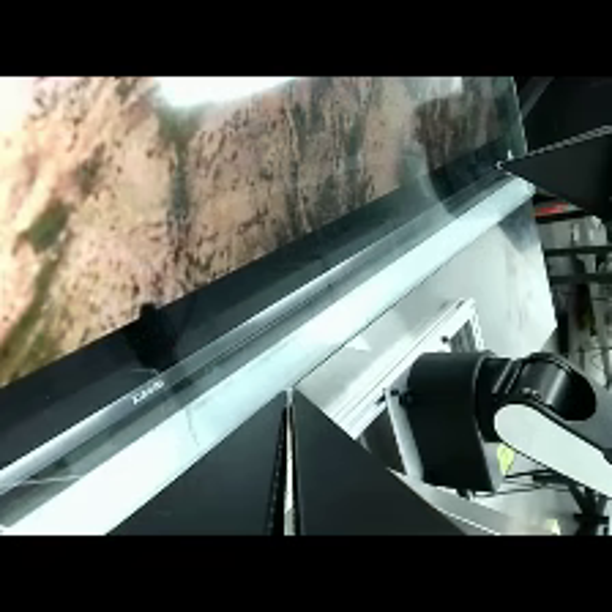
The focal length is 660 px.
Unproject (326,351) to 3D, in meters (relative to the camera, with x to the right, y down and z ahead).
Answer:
(0.037, 0.031, 0.596)

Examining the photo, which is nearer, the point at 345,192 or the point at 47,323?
the point at 47,323

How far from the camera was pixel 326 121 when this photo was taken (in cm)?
61.4

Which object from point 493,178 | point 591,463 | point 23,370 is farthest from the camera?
point 493,178

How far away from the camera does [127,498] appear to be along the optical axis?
0.411m

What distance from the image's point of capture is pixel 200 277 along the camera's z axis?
0.477 metres

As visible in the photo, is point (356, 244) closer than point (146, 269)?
No

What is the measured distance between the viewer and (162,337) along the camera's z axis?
1.467 feet

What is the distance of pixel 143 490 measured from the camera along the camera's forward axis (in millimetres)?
421

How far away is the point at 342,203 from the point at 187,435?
0.936 feet

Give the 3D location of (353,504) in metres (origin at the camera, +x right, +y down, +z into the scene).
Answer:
(0.012, 0.033, 0.115)

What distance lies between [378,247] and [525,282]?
43.0 cm

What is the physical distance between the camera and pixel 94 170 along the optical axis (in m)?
0.410

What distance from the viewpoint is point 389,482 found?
0.397ft

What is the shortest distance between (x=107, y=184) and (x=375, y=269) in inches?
12.80

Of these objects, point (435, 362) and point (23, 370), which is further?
point (435, 362)

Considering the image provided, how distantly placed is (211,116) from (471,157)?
1.592 feet

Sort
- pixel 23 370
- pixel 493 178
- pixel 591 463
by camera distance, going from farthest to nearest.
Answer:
1. pixel 493 178
2. pixel 591 463
3. pixel 23 370

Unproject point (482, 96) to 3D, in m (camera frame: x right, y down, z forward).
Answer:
(0.272, -0.304, 0.906)

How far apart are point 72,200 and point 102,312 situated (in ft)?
0.231

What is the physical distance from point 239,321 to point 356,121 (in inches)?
10.57

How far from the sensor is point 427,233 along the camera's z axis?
760mm

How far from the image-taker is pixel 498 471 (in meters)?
0.637
